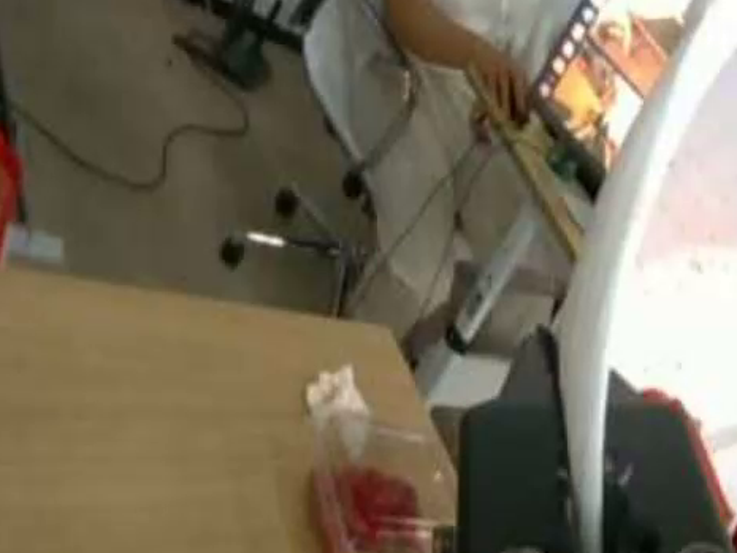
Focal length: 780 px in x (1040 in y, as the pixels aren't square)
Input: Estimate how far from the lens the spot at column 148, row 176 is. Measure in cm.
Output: 236.5 cm.
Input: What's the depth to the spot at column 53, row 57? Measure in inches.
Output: 96.4 in.
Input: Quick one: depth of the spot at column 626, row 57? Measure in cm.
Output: 131.2 cm.
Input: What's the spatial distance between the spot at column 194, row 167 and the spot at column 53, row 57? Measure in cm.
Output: 43.8 cm.
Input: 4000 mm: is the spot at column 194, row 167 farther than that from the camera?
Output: No.
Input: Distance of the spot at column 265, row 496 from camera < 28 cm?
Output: No.
